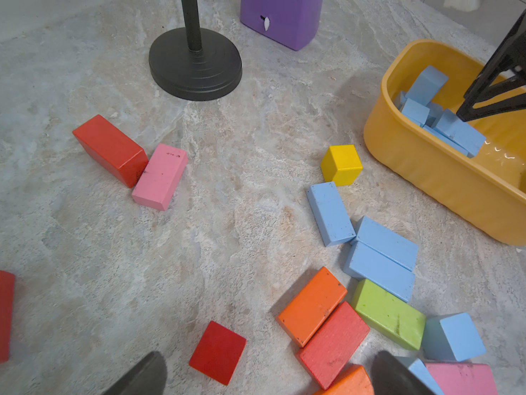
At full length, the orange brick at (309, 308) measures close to 0.06 m.
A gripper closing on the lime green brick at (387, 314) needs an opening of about 0.03 m.
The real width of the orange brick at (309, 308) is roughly 0.03 m.
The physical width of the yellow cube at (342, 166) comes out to 0.04 m.
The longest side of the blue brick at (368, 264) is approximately 0.06 m.
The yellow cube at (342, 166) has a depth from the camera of 0.23 m.
